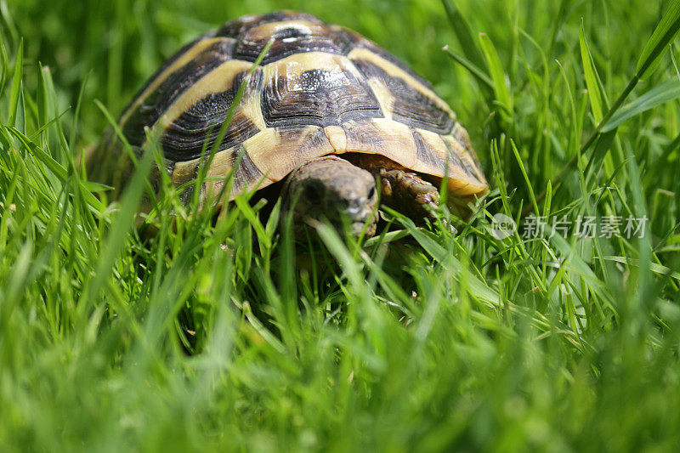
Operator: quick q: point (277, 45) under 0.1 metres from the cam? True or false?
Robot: false
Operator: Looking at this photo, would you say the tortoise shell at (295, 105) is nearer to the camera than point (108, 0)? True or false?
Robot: true
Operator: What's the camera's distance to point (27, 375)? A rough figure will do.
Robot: roughly 19 centimetres
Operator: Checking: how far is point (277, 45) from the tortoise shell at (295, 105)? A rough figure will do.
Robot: roughly 3 centimetres
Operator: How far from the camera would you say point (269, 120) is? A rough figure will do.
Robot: roughly 26 centimetres
